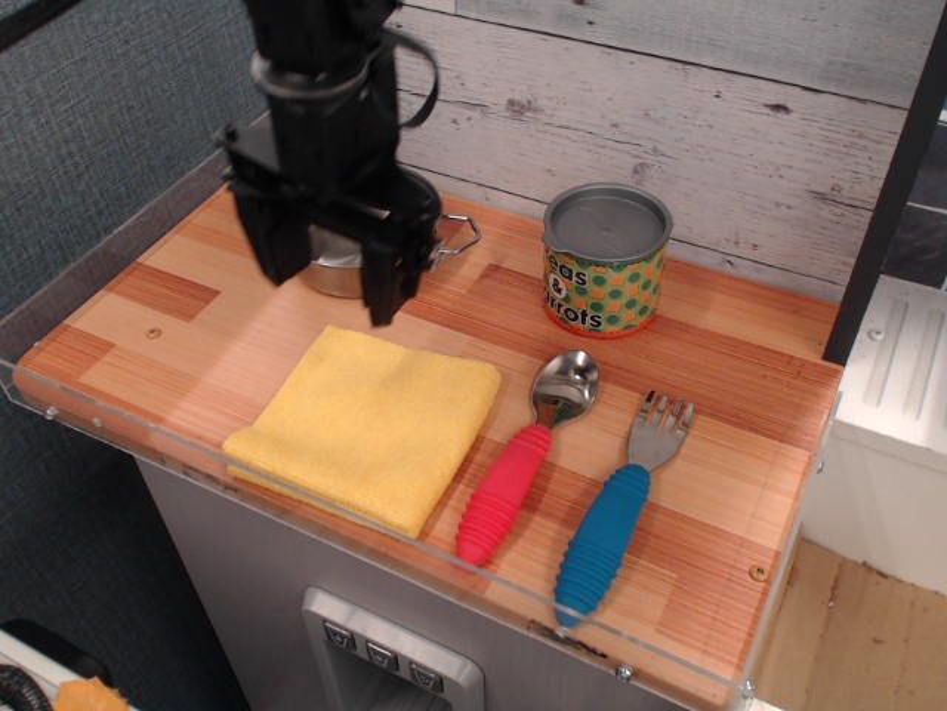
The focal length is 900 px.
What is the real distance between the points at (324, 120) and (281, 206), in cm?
6.6
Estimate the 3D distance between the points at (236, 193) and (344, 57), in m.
0.085
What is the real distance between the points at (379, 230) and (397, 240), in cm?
0.9
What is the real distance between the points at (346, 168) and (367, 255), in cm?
3.4
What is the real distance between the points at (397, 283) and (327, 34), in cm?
10.0
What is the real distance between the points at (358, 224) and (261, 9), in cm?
9.0
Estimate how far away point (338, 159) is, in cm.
33.2
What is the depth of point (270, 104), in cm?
32.5
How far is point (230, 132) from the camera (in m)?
0.367
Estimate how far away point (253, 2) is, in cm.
29.4
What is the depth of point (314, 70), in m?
0.305
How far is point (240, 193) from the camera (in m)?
0.366
